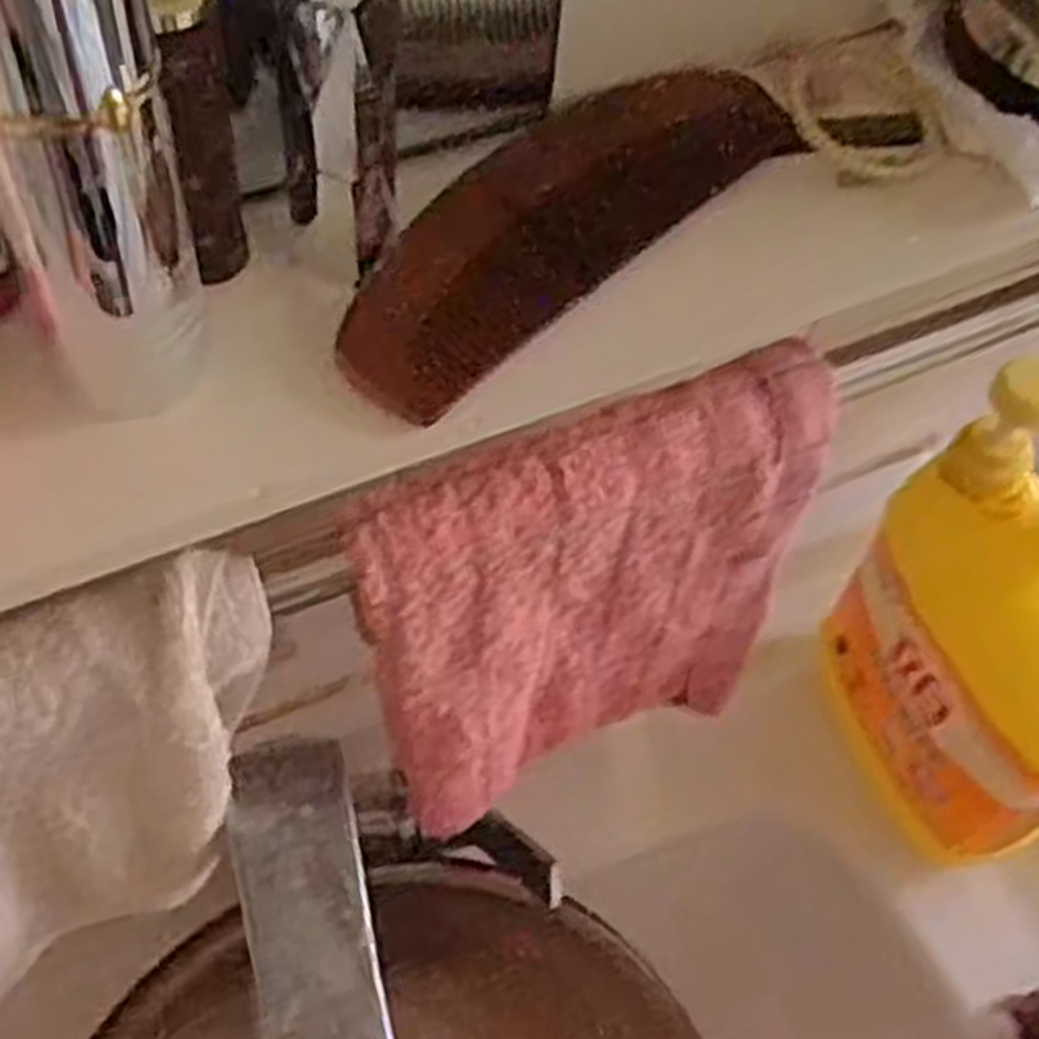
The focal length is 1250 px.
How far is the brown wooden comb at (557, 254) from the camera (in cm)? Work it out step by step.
Edge pixels: (348, 381), (757, 81)
Physical size ≈ 13.8 cm
Size in the image = sqrt((757 - 348)^2 + (381 - 81)^2) = 507 px
Depth = focal length * physical size / size in the image = 1250 * 13.8 / 507 = 34.0 cm
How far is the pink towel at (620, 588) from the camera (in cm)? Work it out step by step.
Edge pixels: (356, 607), (833, 436)
Physical size ≈ 18.6 cm
Size in the image = sqrt((833 - 356)^2 + (607 - 436)^2) = 507 px
Depth = focal length * physical size / size in the image = 1250 * 18.6 / 507 = 45.9 cm
